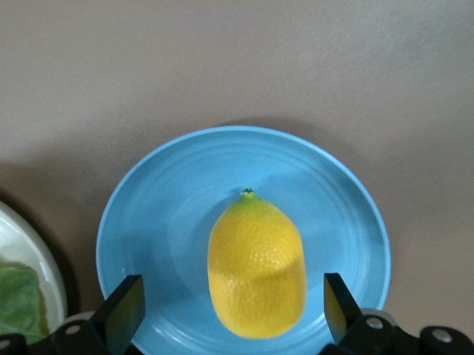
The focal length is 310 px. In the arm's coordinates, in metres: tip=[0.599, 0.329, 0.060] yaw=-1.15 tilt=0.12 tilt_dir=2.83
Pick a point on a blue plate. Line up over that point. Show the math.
Blue plate: at (163, 208)
Spot straight below the gripper: (234, 277)
Error right in the picture ≈ -0.057 m
Error up in the picture ≈ 0.020 m
Picture right, in the arm's axes = (cos(yaw), sin(yaw)) = (cos(-1.15), sin(-1.15)) = (0.408, -0.913)
Picture up, in the arm's axes = (-sin(yaw), cos(yaw)) = (0.913, 0.408)
Move = error right × picture right + error up × picture up = -0.057 × (0.408, -0.913) + 0.020 × (0.913, 0.408) = (-0.005, 0.060) m
Target = tip + move = (0.599, 0.329) + (-0.005, 0.060) = (0.594, 0.389) m
Distance to move = √((-0.005)² + 0.060²) = 0.060 m
Lined up already (within 0.02 m)? 0.060 ≥ 0.02, so no
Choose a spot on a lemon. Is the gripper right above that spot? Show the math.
Lemon: at (255, 255)
Spot straight below the gripper: (234, 277)
Error right in the picture ≈ 0.012 m
Error up in the picture ≈ 0.011 m
Picture right, in the arm's axes = (cos(yaw), sin(yaw)) = (cos(-1.15), sin(-1.15)) = (0.408, -0.913)
Picture up, in the arm's axes = (-sin(yaw), cos(yaw)) = (0.913, 0.408)
Move = error right × picture right + error up × picture up = 0.012 × (0.408, -0.913) + 0.011 × (0.913, 0.408) = (0.015, -0.006) m
Target = tip + move = (0.599, 0.329) + (0.015, -0.006) = (0.614, 0.323) m
Distance to move = √(0.015² + (-0.006)²) = 0.016 m
Lined up (within 0.02 m)? 0.016 < 0.02, so yes
